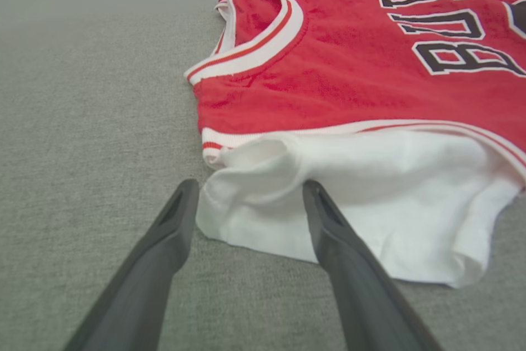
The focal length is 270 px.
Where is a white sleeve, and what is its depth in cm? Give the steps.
Pixel: (403, 199)
Opposite edges: (219, 169), (495, 219)
Size in pixels = sqrt((495 - 219)**2 + (219 - 169)**2) = 280 px
True size ~ 11.4 cm
Depth = focal length * true size / size in pixels = 270 * 11.4 / 280 = 11.0 cm
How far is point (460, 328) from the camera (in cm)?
9.6
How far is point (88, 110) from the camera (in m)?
0.17
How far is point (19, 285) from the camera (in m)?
0.11
